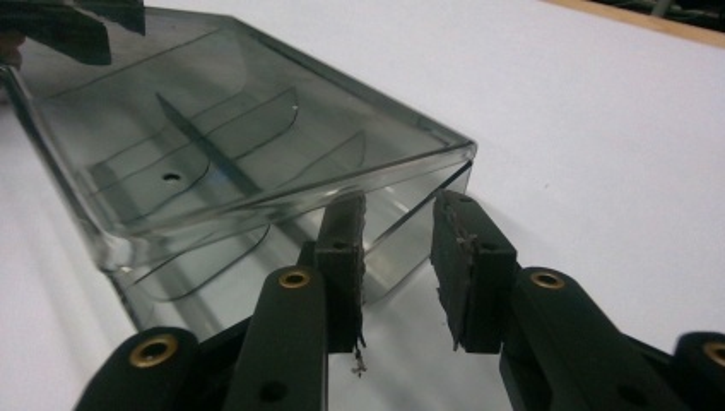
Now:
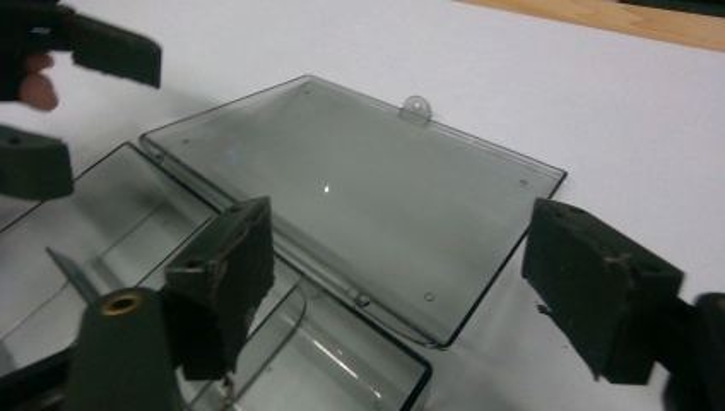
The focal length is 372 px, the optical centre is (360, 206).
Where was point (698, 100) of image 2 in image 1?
[700, 78]
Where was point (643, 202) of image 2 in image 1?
[643, 137]
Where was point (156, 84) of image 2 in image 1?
out of view
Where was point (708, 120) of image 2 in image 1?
[706, 92]
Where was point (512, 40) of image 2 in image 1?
[549, 22]
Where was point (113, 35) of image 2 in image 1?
moved
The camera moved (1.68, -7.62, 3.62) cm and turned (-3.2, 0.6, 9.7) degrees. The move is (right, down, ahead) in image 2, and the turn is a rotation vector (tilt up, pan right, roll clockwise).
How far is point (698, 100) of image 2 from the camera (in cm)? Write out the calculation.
In image 1: (700, 78)
Lens distortion: small
Without the rotation = (700, 78) rotated by (3.2, -0.6, -9.7) degrees = (673, -1)
Shift in y = -1 − 100 = -101 px
Pixels from centre = -1 − 206 = -207 px
Depth = (focal length × move down − pixels from centre × move ahead) / shift = (372 × (-7.62) − (-207) × 3.62) / (-101) = (-2834.64 − (-749.34)) / (-101) = -2085.3 / (-101) = 20.6 cm
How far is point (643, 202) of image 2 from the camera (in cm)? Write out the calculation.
In image 1: (643, 137)
Lens distortion: small
Without the rotation = (643, 137) rotated by (3.2, -0.6, -9.7) degrees = (624, 69)
Shift in y = 69 − 202 = -133 px
Pixels from centre = 69 − 206 = -137 px
Depth = (focal length × move down − pixels from centre × move ahead) / shift = (372 × (-7.62) − (-137) × 3.62) / (-133) = (-2834.64 − (-495.94)) / (-133) = -2338.7 / (-133) = 17.6 cm
